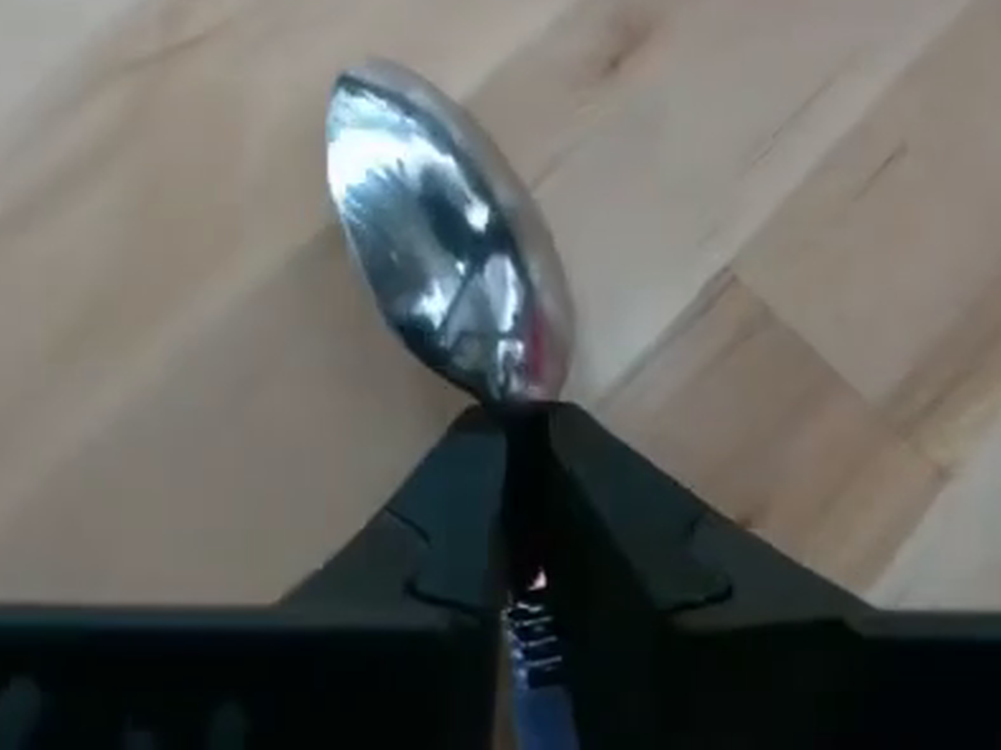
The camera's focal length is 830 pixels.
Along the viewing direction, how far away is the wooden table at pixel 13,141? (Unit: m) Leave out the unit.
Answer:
0.101
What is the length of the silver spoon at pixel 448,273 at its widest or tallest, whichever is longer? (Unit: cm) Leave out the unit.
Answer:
4.5
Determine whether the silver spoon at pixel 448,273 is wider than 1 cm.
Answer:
Yes.
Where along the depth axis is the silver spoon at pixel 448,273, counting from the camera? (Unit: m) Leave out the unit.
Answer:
0.095
